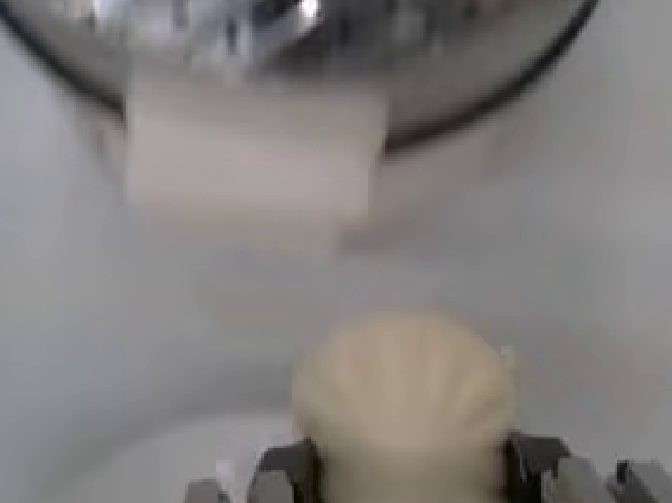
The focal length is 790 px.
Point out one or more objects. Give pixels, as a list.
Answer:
- bun (404,404)

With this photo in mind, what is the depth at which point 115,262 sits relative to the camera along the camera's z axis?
44.8cm

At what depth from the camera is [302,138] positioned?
268 mm

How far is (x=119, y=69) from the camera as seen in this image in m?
0.274

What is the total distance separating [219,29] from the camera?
0.250 metres

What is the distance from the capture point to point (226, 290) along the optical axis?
0.450 m

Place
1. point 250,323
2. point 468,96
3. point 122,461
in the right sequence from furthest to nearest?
point 250,323 > point 122,461 > point 468,96

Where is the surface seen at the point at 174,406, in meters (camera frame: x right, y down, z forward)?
(-0.088, 0.085, 0.430)

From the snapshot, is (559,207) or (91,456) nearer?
(91,456)

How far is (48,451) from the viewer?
1.367ft

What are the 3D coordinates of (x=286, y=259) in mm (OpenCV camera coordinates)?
(-29, 5, 459)

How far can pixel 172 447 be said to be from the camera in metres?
0.405

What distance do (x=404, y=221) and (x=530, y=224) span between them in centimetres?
7.9

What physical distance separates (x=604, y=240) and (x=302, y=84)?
11.46 inches

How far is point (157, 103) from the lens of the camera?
266 millimetres

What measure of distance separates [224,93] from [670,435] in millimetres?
343

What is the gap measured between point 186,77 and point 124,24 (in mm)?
25

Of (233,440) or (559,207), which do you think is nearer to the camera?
(233,440)
